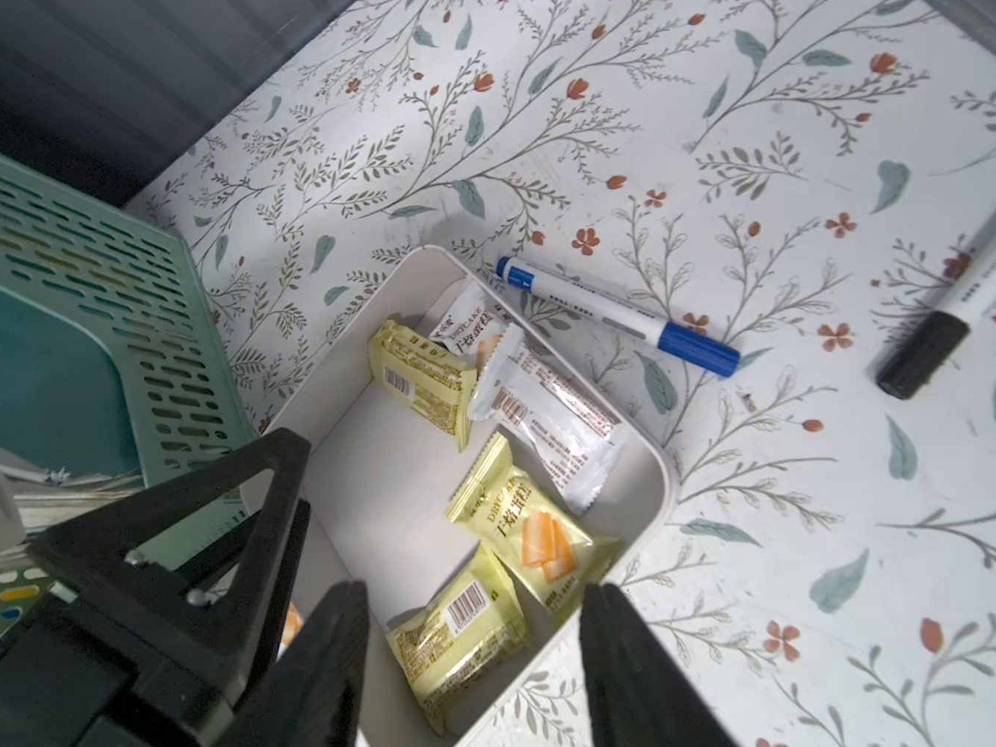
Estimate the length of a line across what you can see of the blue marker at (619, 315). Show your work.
Real size ≈ 14.4 cm
Edge pixels: (497, 263), (737, 366)
Size in the image = √((737 − 497)² + (366 − 263)²) = 261 px
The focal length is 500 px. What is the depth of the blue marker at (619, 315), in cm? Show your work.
Distance = focal length × real size ÷ size in the image = 500 × 14.4 ÷ 261 = 27.6 cm
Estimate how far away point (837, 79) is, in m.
0.27
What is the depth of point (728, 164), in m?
0.28
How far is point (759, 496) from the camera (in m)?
0.24
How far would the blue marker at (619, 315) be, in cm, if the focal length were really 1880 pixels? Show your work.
Distance = focal length × real size ÷ size in the image = 1880 × 14.4 ÷ 261 = 103.7 cm
